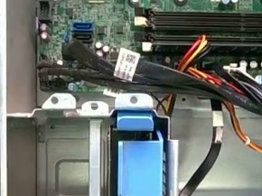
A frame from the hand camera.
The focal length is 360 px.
Operator: Measured from the camera, is the point at (231, 135) farther than the point at (2, 190)?
1: No 2: Yes
Robot: 2
Operator: Could you estimate how much farther the point at (27, 33) is from the camera than the point at (194, 87)?
1: 21.2 centimeters 2: 3.9 centimeters 3: 12.1 centimeters 4: 6.9 centimeters
Robot: 2
Operator: Could you estimate how far the point at (30, 86) is from the camera?
1: 11.1 centimeters 2: 17.9 centimeters 3: 46.6 centimeters 4: 28.9 centimeters
Robot: 4
Operator: What is the Euclidean distance between the point at (30, 86) and the point at (2, 190)?
1: 35.7 centimeters 2: 22.9 centimeters 3: 55.8 centimeters 4: 14.7 centimeters
Robot: 4
Operator: Looking at this photo, is the point at (240, 17) or the point at (13, 23) farther from where the picture was taken?
1: the point at (240, 17) 2: the point at (13, 23)
Robot: 1
Operator: In the actual world, the point at (231, 135) is how far from the point at (27, 33)?
1: 41.4 centimeters 2: 19.5 centimeters
Robot: 2
